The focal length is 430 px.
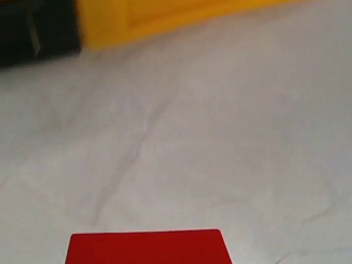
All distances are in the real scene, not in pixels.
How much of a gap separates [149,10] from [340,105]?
0.370 feet

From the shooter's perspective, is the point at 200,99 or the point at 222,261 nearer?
the point at 222,261

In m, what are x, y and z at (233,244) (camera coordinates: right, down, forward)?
(0.027, 0.053, 0.201)

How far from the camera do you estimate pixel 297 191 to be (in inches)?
8.19

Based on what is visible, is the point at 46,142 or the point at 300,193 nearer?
the point at 46,142

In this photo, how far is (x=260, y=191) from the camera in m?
0.203

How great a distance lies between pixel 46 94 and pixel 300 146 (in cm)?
12.0

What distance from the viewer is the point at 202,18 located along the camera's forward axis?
16.0 centimetres

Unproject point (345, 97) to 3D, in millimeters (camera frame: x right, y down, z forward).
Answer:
(82, -16, 211)

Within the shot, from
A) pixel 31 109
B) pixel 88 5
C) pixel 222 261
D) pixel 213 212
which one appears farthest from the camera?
pixel 213 212

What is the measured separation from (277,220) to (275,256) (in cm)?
1.8

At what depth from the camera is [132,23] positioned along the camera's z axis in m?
0.148

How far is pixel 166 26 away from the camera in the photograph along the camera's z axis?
0.156m

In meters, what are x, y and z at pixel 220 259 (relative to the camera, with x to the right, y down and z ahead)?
(0.008, 0.024, 0.079)

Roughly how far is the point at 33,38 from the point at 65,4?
17 mm

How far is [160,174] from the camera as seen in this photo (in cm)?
19.1

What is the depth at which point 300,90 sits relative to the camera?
0.674 feet

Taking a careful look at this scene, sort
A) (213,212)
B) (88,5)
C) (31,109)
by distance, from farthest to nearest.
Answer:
(213,212), (31,109), (88,5)

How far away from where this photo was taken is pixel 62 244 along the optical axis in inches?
7.15

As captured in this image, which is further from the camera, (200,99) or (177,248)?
(200,99)

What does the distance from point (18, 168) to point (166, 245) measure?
11.2 centimetres

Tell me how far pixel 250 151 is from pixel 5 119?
0.110 meters

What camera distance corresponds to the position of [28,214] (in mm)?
177
